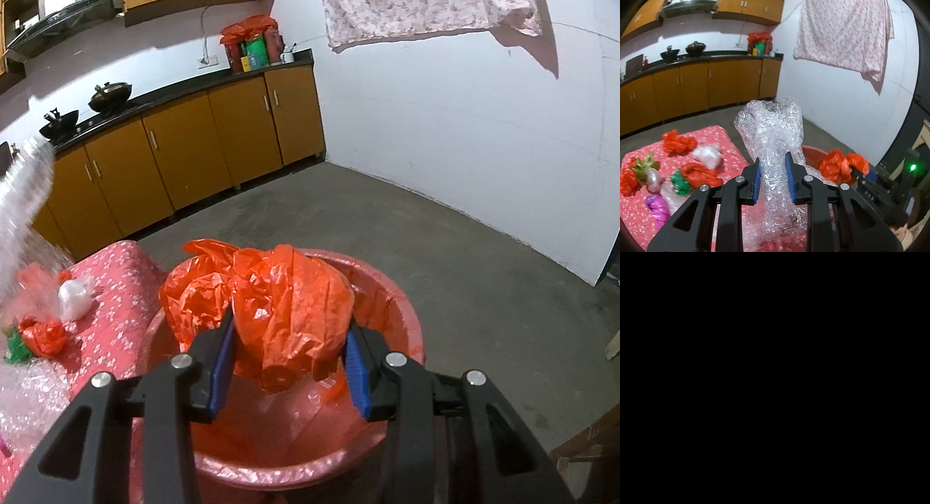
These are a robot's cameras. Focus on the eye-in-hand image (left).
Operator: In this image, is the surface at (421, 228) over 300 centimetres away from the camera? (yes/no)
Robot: No
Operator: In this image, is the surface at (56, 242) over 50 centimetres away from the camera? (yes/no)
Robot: Yes
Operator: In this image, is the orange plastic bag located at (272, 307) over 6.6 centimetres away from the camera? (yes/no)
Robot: Yes
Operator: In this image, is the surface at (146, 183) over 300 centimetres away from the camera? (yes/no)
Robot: No
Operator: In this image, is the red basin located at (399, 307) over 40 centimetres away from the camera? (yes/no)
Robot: No
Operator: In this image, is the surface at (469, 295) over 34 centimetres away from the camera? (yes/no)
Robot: Yes
